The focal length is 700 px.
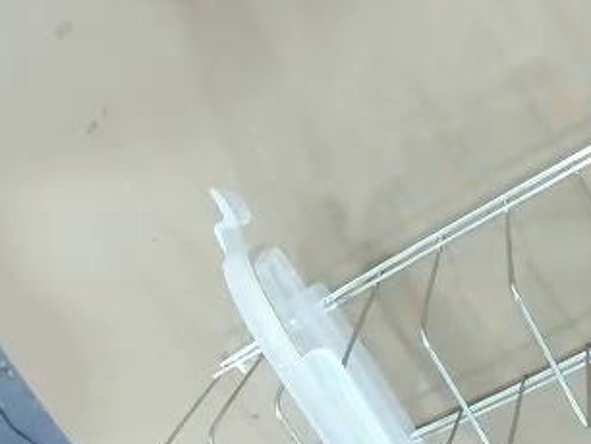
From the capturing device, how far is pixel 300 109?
0.35 meters

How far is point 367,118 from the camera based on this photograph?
33.8cm

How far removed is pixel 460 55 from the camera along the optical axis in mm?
316

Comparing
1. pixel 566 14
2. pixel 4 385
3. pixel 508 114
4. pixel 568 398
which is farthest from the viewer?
pixel 4 385

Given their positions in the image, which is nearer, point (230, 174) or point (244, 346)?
point (230, 174)

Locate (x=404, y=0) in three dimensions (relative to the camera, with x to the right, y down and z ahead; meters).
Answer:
(0.049, -0.105, 0.318)

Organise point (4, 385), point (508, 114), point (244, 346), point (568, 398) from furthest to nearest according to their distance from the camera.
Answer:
point (4, 385) > point (244, 346) > point (568, 398) > point (508, 114)

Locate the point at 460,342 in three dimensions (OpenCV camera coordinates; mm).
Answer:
(85, 63, 353)

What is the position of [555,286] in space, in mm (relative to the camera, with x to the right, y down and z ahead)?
(128, 31, 329)

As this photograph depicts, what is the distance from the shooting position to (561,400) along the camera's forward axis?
34.3 cm

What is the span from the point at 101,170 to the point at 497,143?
0.22 meters

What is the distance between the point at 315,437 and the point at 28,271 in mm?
211

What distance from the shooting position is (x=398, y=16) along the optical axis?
1.051ft

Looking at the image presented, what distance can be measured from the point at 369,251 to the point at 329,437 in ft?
0.54

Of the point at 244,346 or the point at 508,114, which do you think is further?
the point at 244,346

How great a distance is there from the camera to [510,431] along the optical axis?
35.7 centimetres

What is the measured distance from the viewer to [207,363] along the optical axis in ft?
1.33

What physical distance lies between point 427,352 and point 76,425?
25.4 cm

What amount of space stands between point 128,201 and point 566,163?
237 mm

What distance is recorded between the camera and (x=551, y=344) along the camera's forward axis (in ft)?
1.11

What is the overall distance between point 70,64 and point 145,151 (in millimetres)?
69

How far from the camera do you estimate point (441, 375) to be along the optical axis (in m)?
0.36

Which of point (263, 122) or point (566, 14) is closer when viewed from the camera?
point (566, 14)
